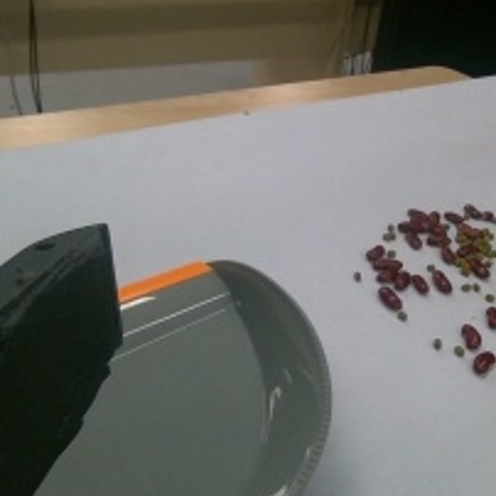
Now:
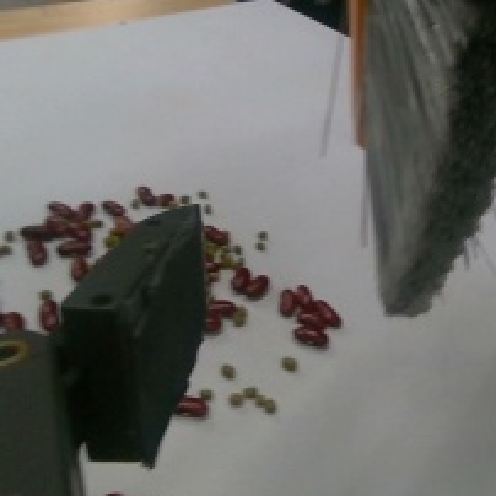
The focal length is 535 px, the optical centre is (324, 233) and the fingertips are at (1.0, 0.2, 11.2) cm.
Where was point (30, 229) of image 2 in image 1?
[404, 225]
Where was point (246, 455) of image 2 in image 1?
out of view
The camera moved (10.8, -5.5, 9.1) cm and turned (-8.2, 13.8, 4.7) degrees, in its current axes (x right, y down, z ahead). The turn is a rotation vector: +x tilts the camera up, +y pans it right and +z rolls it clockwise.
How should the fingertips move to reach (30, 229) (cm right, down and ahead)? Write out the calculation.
In image 1: (404, 225)
Lens distortion: small
Corrected for the turn = (404, 225) rotated by (8.2, -13.8, -4.7) degrees = (270, 146)
Parallax in x = 270 - 30 = 240 px
Pixels from centre = 270 - 324 = -54 px
Depth = (focal length * move right - pixels from centre * move ahead) / parallax = (535 * 10.8 - (-54) * 9.1) / 240 = (5778 - (-491.4)) / 240 = 6269.4 / 240 = 26.1 cm
Right of the camera = (x - centre x) * depth / focal length = (30 - 324) * 26.1 / 535 = -14.3 cm
Down from the camera = (y - centre y) * depth / focal length = (229 - 233) * 26.1 / 535 = -0.2 cm
From the fingertips = (right, down, depth) - fingertips = (-14.3, -0.2, 26.1) - (1.0, 0.2, 11.2) = (-15.3, -0.4, 14.9) cm
Would the fingertips close on that exact spot? no
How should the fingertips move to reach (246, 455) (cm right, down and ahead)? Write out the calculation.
In image 1: out of view, so can't triangulate
Estimated depth ≈ 19.9 cm
Right of the camera = (x - centre x) * depth / focal length = (246 - 324) * 19.9 / 535 = -2.9 cm
Down from the camera = (y - centre y) * depth / focal length = (455 - 233) * 19.9 / 535 = 8.3 cm
From the fingertips = (right, down, depth) - fingertips = (-2.9, 8.3, 19.9) - (1.0, 0.2, 11.2) = (-3.9, 8.1, 8.7) cm
Would the fingertips close on that exact spot? no
